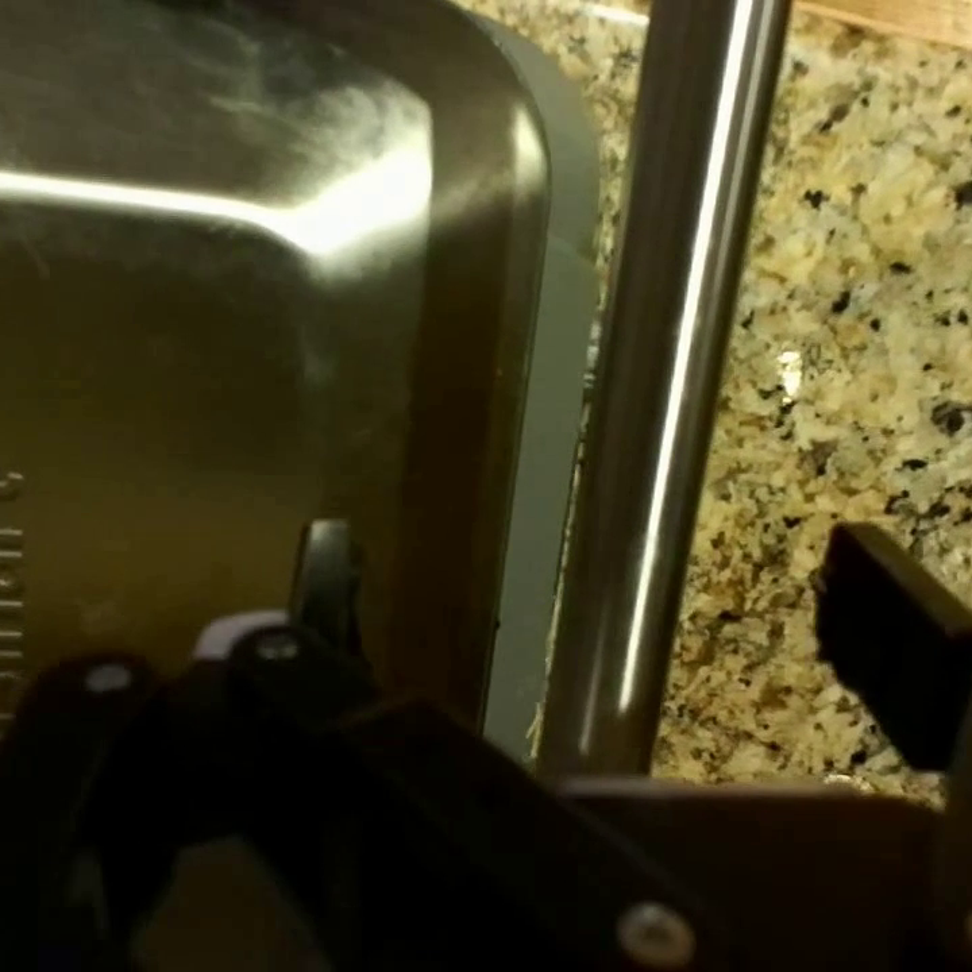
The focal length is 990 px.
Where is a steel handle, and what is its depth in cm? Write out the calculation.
Position in the image: (679, 339)
Edges: (600, 376), (717, 394)
Apparent size = sqrt((717 - 600)^2 + (394 - 376)^2) = 118 px
Real size ≈ 1.8 cm
Distance = focal length * real size / apparent size = 990 * 1.8 / 118 = 15.1 cm
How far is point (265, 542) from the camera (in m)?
0.21
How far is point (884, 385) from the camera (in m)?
0.36
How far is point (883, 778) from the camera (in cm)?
41.4
